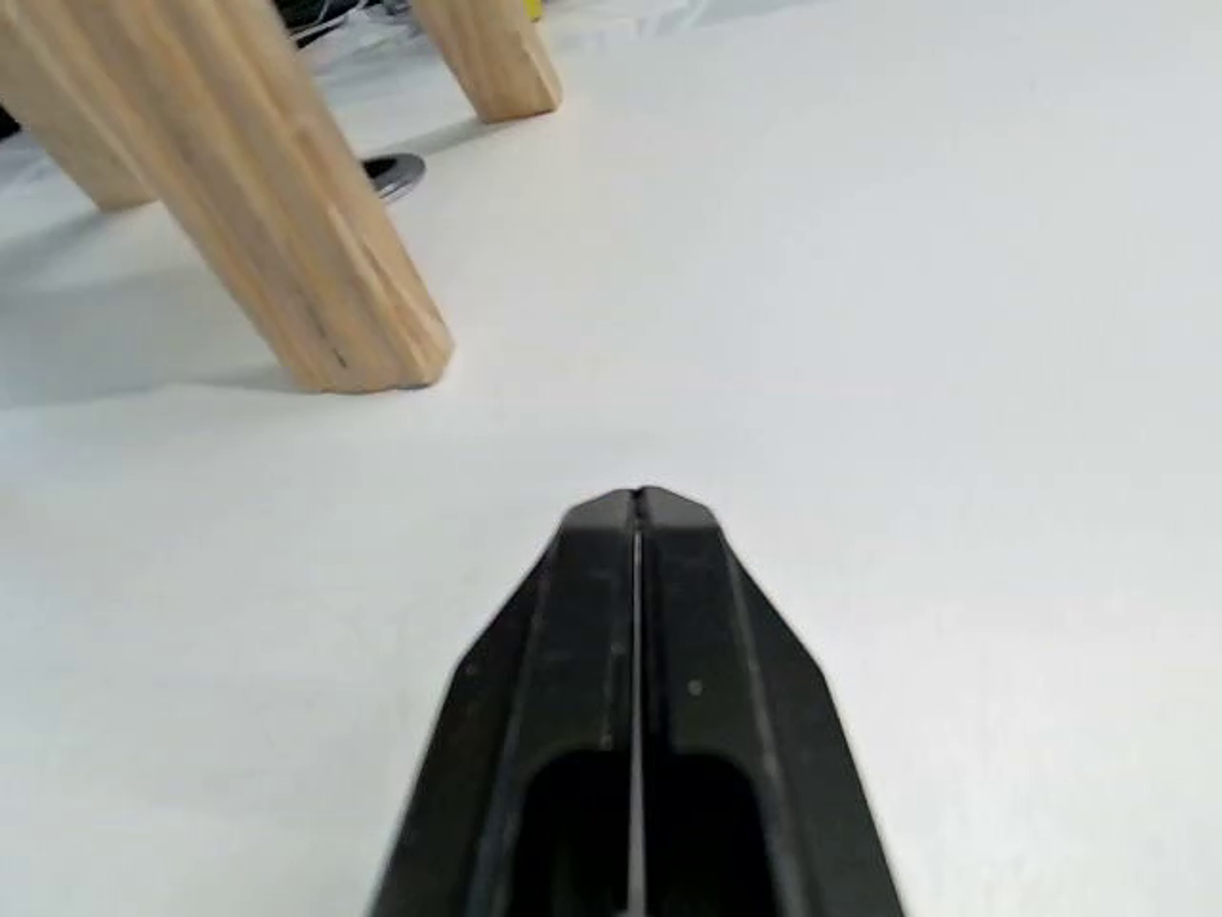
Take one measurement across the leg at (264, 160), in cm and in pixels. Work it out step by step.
Real size: about 4.5 cm
Opposite edges: (183, 226), (326, 111)
Apparent size = sqrt((326 - 183)^2 + (226 - 111)^2) = 184 px
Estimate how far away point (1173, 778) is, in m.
0.076
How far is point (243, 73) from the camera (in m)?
0.120
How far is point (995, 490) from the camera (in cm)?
10.8
